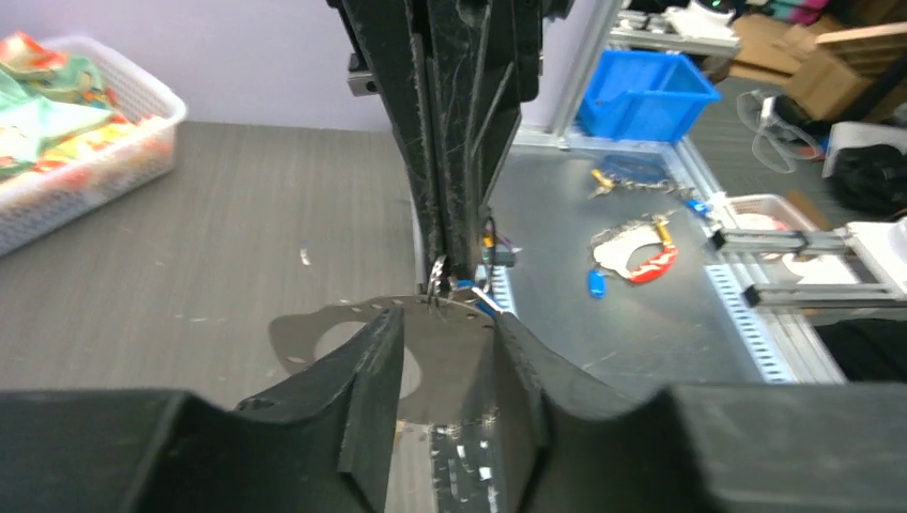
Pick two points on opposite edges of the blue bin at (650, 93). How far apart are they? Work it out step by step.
Physical span: about 18.2 cm
Edge pixels: (648, 140), (651, 53)
Apparent span = sqrt((651 - 648)^2 + (140 - 53)^2) = 87 px
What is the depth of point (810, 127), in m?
2.76
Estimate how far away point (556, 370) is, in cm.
9.1
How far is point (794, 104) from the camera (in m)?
2.83
